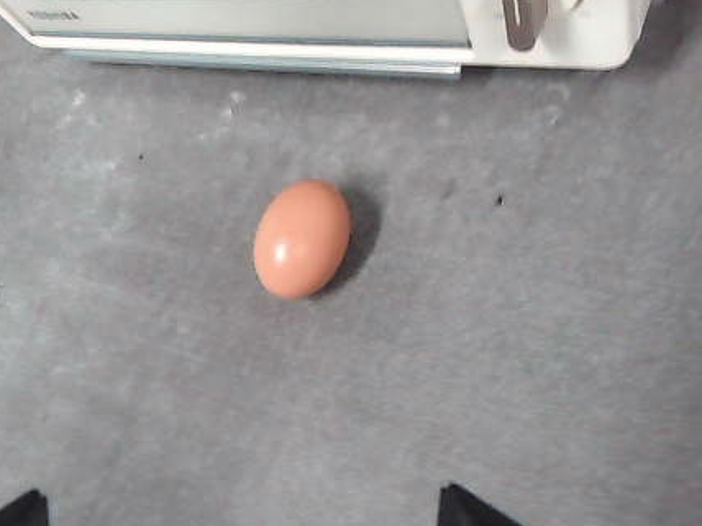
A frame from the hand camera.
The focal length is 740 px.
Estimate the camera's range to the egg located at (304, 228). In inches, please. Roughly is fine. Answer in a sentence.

The egg located at (304, 228) appears at a camera distance of 13 inches.

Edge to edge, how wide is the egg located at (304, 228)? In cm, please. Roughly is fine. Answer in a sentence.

The egg located at (304, 228) measures 4 centimetres across.

